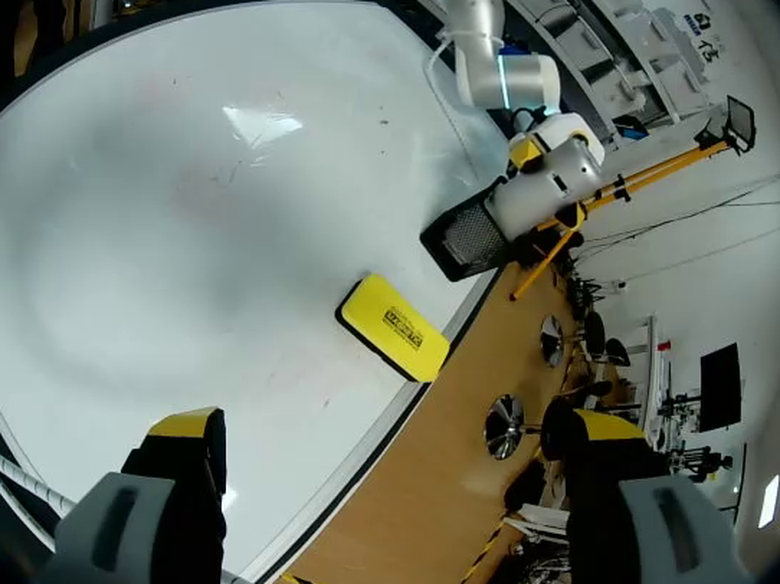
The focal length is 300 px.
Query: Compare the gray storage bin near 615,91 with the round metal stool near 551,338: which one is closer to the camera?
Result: gray storage bin
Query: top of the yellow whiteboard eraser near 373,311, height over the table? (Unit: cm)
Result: 2.6
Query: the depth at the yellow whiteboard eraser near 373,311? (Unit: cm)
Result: 25.9
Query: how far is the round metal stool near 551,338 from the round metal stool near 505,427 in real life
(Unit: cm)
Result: 79.9
